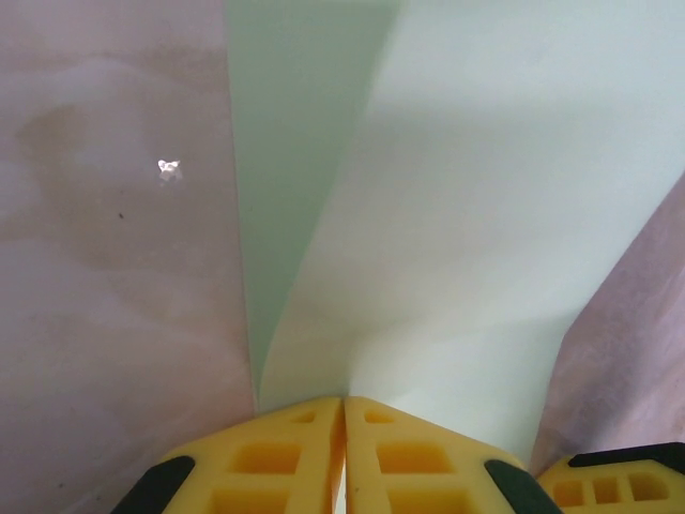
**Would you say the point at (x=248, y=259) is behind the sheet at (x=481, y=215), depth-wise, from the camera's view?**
No

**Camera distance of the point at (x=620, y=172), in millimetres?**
~128 millimetres

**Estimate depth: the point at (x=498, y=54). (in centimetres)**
~8.7 centimetres

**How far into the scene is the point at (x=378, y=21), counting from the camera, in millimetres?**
~71 millimetres

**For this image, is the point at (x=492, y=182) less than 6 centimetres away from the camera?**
No

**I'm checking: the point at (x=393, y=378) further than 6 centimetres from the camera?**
Yes

